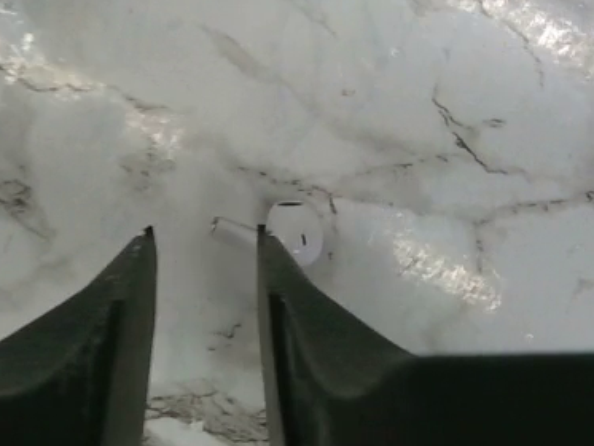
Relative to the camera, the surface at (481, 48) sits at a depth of 16.3cm.
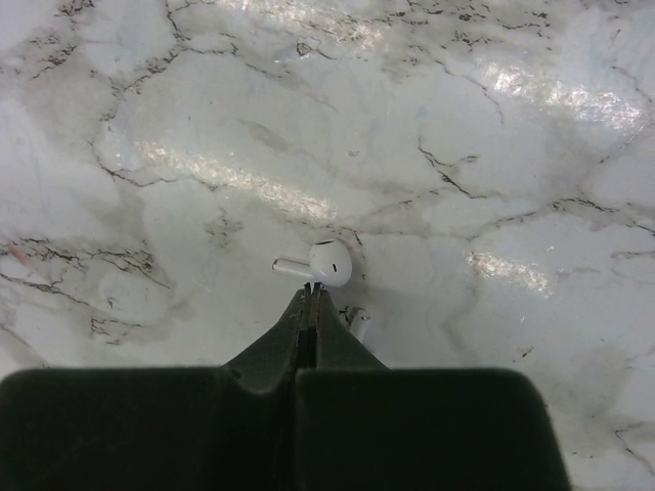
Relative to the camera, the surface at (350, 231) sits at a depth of 15.1cm.
